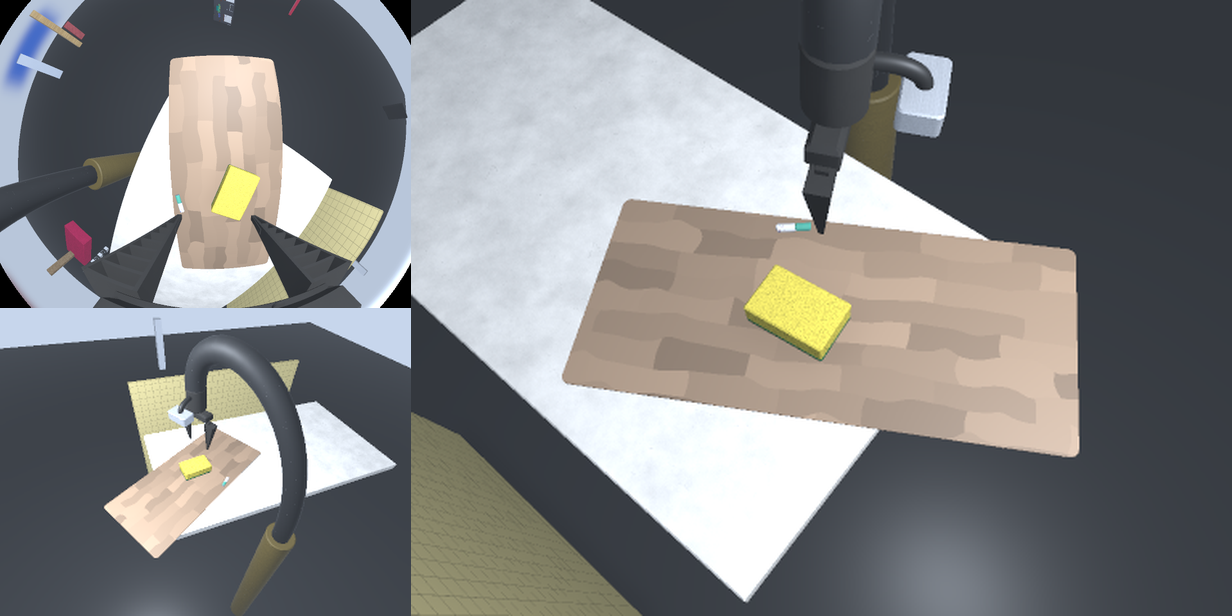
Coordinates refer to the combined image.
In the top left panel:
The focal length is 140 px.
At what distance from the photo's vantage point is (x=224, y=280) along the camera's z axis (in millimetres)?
344

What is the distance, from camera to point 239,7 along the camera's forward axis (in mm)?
1093

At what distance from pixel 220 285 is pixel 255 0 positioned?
267.4 cm

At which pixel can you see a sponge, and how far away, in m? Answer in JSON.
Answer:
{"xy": [234, 192], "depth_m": 0.283}

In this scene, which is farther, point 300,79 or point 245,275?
point 300,79

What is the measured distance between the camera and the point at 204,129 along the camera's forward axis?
311mm

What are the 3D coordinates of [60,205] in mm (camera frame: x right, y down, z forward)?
(-2330, 822, 1383)

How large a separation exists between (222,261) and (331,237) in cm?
45.7

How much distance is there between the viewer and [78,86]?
1237 mm

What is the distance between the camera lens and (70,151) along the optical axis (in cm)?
130.0

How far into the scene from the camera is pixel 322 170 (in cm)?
120.5

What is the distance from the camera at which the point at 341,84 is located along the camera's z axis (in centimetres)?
111.0

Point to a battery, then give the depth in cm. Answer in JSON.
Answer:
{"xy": [179, 202], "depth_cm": 31.4}

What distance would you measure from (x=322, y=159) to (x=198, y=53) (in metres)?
1.679

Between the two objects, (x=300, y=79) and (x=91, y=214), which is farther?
(x=91, y=214)

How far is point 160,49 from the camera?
1.178 meters

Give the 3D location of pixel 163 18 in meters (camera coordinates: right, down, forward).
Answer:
(-0.503, -1.617, 1.141)

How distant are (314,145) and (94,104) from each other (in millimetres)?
2427

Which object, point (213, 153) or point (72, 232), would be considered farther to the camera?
point (72, 232)
